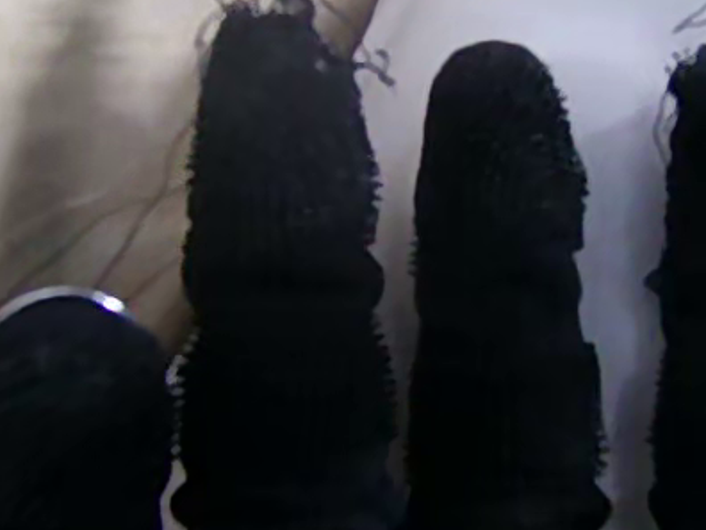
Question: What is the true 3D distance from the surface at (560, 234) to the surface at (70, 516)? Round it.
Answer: about 6 centimetres

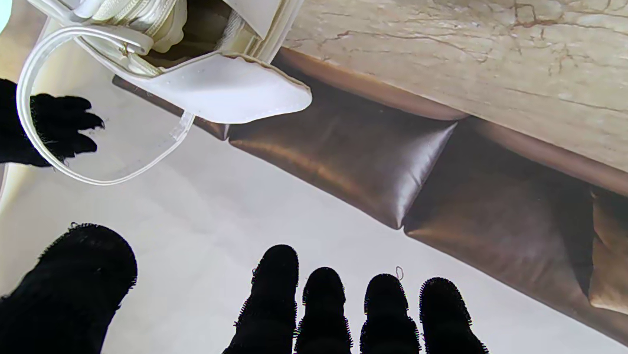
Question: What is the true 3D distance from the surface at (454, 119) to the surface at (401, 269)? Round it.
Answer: about 26 centimetres

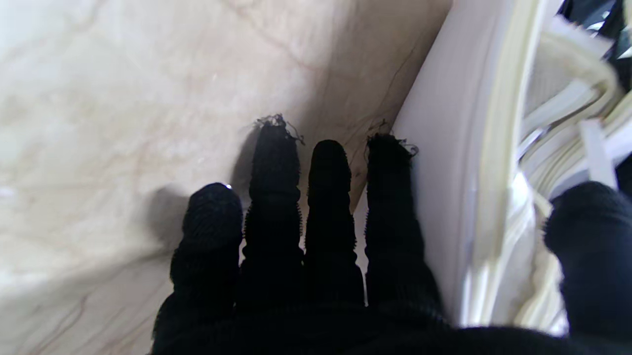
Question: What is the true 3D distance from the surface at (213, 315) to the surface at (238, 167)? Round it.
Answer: about 6 centimetres

